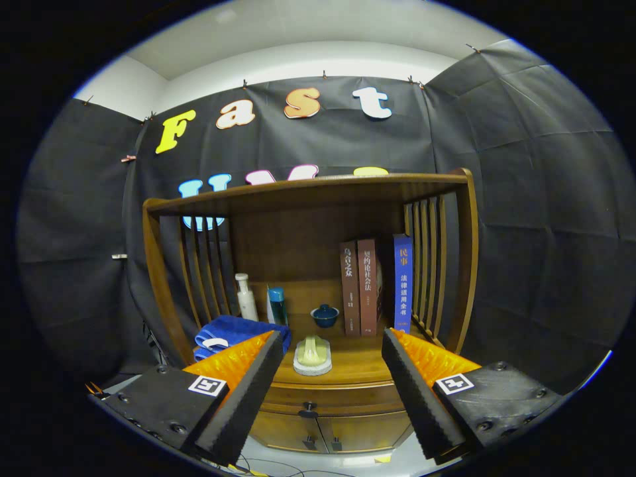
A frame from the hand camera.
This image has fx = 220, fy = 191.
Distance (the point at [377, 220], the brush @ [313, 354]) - 17.3 in
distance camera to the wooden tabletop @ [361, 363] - 14.1 in
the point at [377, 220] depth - 23.8 in
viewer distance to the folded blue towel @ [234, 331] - 16.2 in
